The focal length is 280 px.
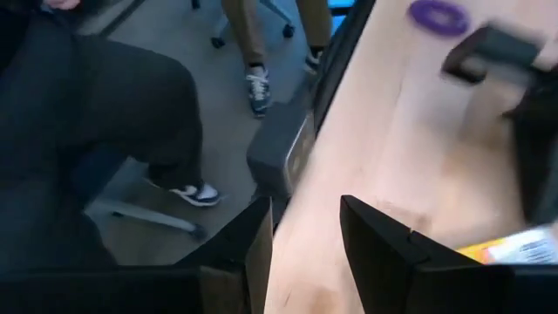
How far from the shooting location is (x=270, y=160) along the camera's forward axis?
157 mm

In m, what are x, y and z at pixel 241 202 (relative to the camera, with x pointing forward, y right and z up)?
(1.089, -0.168, -0.181)

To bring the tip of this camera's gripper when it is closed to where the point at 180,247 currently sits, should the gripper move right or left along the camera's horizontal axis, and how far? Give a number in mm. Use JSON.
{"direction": "left", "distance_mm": 392}

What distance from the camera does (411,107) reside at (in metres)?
0.232

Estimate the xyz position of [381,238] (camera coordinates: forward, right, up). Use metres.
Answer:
(0.071, 0.024, -0.021)

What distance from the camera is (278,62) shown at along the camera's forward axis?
4.581ft

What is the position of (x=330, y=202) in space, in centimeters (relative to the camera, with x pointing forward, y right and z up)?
(19.7, 3.2, -3.3)

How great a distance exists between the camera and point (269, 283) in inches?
6.86

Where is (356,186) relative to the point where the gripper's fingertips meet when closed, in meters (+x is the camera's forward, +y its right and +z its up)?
(0.093, 0.040, -0.003)

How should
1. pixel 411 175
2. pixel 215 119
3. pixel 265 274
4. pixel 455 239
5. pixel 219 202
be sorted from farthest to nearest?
pixel 215 119
pixel 219 202
pixel 411 175
pixel 455 239
pixel 265 274

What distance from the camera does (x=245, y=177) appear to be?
3.730 feet

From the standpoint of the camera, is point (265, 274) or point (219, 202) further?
point (219, 202)

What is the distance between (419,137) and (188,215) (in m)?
1.006

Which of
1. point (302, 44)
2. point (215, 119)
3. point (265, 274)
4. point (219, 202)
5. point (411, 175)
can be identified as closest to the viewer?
point (265, 274)

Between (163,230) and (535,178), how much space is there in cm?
109.8

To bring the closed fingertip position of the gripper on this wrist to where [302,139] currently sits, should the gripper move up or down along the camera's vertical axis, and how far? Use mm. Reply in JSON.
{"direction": "up", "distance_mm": 28}

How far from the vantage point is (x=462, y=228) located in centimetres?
18.3

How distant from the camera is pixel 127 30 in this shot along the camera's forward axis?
63.73 inches

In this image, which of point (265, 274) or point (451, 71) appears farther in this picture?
point (451, 71)

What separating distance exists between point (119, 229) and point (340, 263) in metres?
1.124

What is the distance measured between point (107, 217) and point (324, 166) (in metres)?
1.153

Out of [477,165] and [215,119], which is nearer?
[477,165]

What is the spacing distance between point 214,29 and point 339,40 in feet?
4.815

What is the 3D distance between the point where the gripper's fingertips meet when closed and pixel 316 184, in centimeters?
9.6

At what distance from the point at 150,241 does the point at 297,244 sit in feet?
3.352

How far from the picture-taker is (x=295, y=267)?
178 millimetres

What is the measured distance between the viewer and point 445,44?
26.5cm
